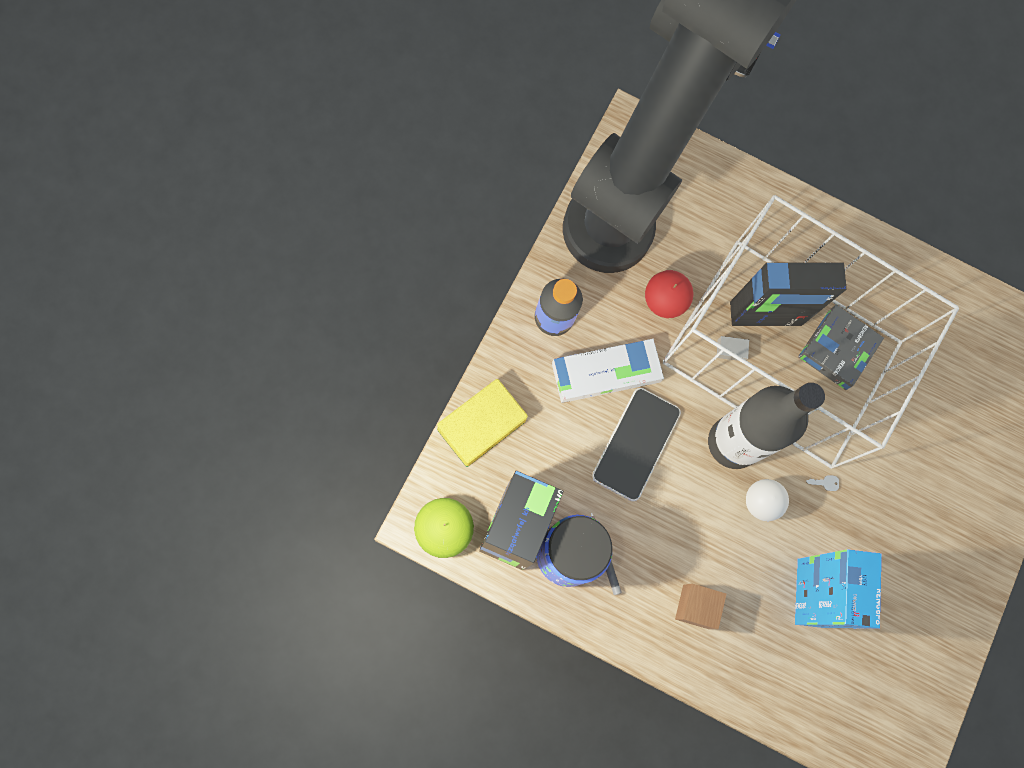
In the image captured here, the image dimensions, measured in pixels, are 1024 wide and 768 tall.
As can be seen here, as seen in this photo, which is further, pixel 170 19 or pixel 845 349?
pixel 170 19

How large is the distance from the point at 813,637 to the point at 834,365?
37.5 centimetres

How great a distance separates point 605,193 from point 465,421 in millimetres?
350

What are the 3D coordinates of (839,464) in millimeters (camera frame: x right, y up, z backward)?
(448, -110, -1419)

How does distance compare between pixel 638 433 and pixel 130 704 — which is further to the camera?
pixel 130 704

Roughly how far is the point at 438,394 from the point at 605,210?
0.874 metres

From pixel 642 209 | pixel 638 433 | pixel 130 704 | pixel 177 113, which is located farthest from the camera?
pixel 177 113

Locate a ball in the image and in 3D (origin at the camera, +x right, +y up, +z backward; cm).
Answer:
(767, 500), at (33.9, -15.5, -137.8)

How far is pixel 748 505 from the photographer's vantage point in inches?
55.06

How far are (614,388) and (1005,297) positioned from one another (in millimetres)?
612

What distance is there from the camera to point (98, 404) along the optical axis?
81.59 inches

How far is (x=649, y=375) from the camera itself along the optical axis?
4.710 feet

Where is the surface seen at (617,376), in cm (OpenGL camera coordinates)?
(14.6, 1.0, -143.2)

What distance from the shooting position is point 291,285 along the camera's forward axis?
7.087ft

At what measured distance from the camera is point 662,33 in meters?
1.187

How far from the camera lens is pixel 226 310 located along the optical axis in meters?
2.137

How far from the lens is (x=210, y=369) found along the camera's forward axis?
2.106 metres

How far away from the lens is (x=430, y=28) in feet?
7.616
